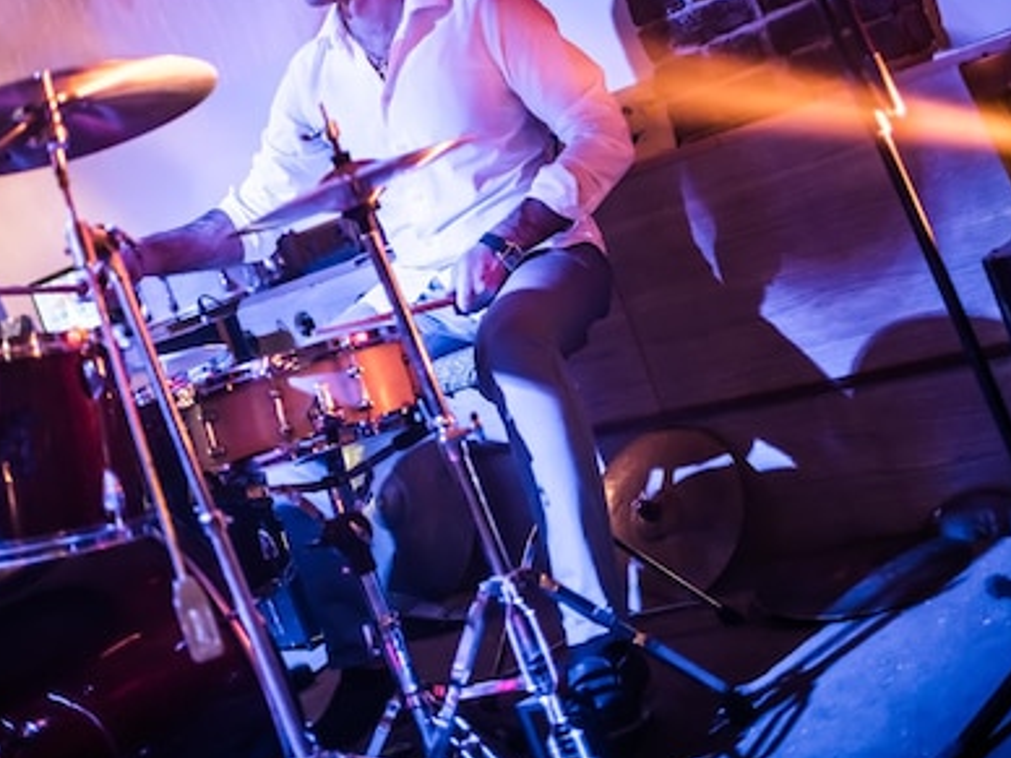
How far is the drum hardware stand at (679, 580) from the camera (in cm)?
237.3
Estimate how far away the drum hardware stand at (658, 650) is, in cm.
198.8
